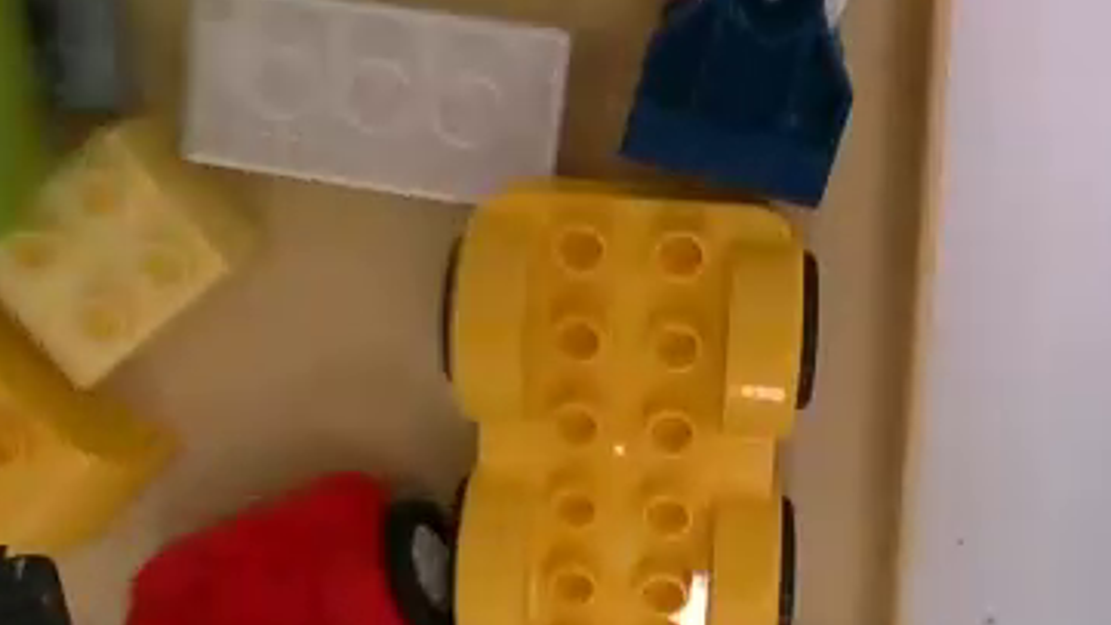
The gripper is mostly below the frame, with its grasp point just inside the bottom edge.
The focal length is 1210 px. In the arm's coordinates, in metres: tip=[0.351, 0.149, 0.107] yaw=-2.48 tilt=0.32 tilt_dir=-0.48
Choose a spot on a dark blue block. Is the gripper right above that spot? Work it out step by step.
Dark blue block: at (746, 90)
Where the gripper would land: (720, 298)
Offset right in the picture ≈ 0.004 m
Offset up in the picture ≈ 0.033 m
Picture right, in the arm's axes = (cos(yaw), sin(yaw)) = (cos(-2.48), sin(-2.48)) = (-0.789, -0.614)
Picture up, in the arm's axes = (-sin(yaw), cos(yaw)) = (0.614, -0.789)
Move = offset right × picture right + offset up × picture up = 0.004 × (-0.789, -0.614) + 0.033 × (0.614, -0.789) = (0.017, -0.028) m
New position = tip + move = (0.351, 0.149) + (0.017, -0.028) = (0.368, 0.121) m
Distance to move = √(0.017² + (-0.028)²) = 0.033 m
Lined up (within 0.02 m)? 0.033 ≥ 0.02, so no
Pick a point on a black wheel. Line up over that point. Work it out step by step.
Black wheel: at (417, 528)
Where the gripper would land: (720, 298)
Offset right in the picture ≈ -0.058 m
Offset up in the picture ≈ -0.051 m
Picture right, in the arm's axes = (cos(yaw), sin(yaw)) = (cos(-2.48), sin(-2.48)) = (-0.789, -0.614)
Picture up, in the arm's axes = (-sin(yaw), cos(yaw)) = (0.614, -0.789)
Move = offset right × picture right + offset up × picture up = -0.058 × (-0.789, -0.614) + (-0.051) × (0.614, -0.789) = (0.014, 0.076) m
New position = tip + move = (0.351, 0.149) + (0.014, 0.076) = (0.365, 0.225) m
Distance to move = √(0.014² + 0.076²) = 0.077 m
Lined up to begin with (within 0.02 m)? 0.077 ≥ 0.02, so no
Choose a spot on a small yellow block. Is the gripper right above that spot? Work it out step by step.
Small yellow block: at (130, 235)
Where the gripper would land: (720, 298)
Offset right in the picture ≈ -0.106 m
Offset up in the picture ≈ 0.006 m
Picture right, in the arm's axes = (cos(yaw), sin(yaw)) = (cos(-2.48), sin(-2.48)) = (-0.789, -0.614)
Picture up, in the arm's axes = (-sin(yaw), cos(yaw)) = (0.614, -0.789)
Move = offset right × picture right + offset up × picture up = -0.106 × (-0.789, -0.614) + 0.006 × (0.614, -0.789) = (0.087, 0.060) m
New position = tip + move = (0.351, 0.149) + (0.087, 0.060) = (0.438, 0.209) m
Distance to move = √(0.087² + 0.060²) = 0.106 m
Lined up (within 0.02 m)? 0.106 ≥ 0.02, so no
